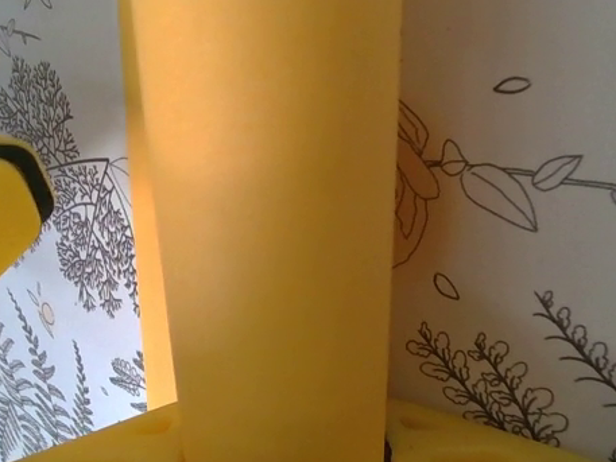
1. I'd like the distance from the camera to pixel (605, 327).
Roughly 6.8 centimetres.
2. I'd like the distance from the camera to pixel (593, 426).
Roughly 7.2 centimetres.
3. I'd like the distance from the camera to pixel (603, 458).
Roughly 7.2 centimetres.
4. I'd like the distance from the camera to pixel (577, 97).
Roughly 6.4 centimetres.
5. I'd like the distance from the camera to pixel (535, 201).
Roughly 7.0 centimetres.
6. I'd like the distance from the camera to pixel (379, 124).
Roughly 4.9 centimetres.
